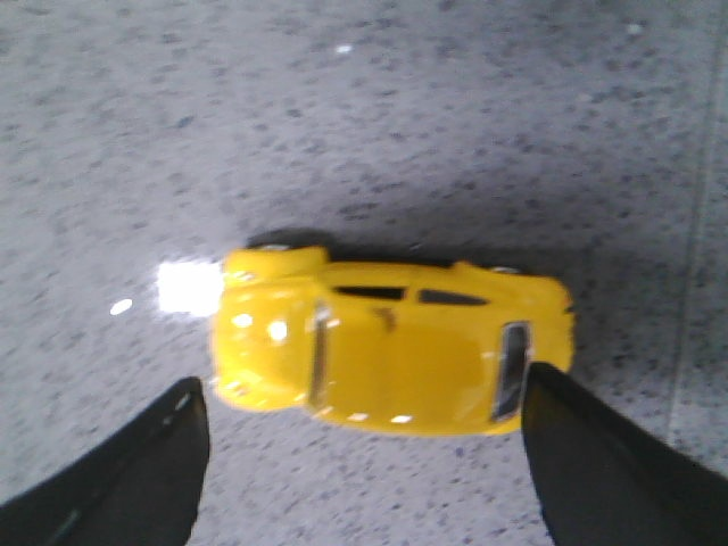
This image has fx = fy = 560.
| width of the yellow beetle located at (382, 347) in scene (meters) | 0.044 |
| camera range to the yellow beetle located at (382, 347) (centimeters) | 14.1 |
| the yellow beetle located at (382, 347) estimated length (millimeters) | 99 |
